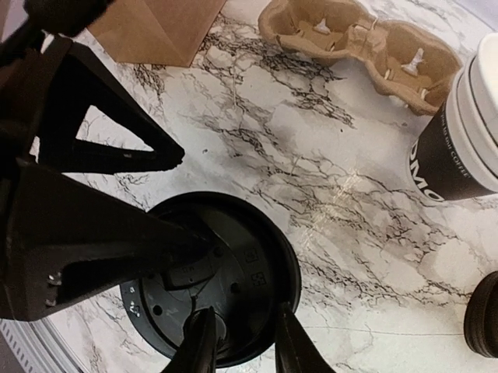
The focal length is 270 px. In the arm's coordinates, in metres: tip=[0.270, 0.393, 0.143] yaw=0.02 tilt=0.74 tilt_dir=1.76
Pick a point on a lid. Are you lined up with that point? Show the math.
Lid: at (241, 256)
Spot straight below the gripper: (249, 314)
Error right in the image ≈ -0.003 m
Error up in the image ≈ 0.025 m
Image right, in the arm's axes = (cos(yaw), sin(yaw)) = (cos(0.02), sin(0.02)) = (1.000, 0.020)
Image up, in the arm's axes = (-sin(yaw), cos(yaw)) = (-0.020, 1.000)
Move = error right × image right + error up × image up = -0.003 × (1.000, 0.020) + 0.025 × (-0.020, 1.000) = (-0.004, 0.025) m
New position = tip + move = (0.270, 0.393) + (-0.004, 0.025) = (0.266, 0.418) m
Length of the move = √((-0.004)² + 0.025²) = 0.025 m
Lined up (within 0.02 m)? 0.025 ≥ 0.02, so no
